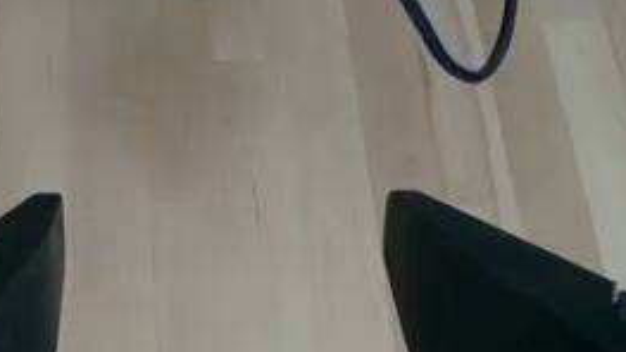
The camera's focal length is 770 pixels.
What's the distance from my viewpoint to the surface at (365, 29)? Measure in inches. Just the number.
21.3
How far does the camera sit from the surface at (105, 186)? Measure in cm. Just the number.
46.2
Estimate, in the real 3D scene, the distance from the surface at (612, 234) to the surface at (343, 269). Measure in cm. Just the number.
17.9
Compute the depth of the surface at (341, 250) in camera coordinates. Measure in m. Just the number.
0.491
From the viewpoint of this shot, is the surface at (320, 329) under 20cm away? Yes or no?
No
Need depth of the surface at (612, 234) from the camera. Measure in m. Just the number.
0.542
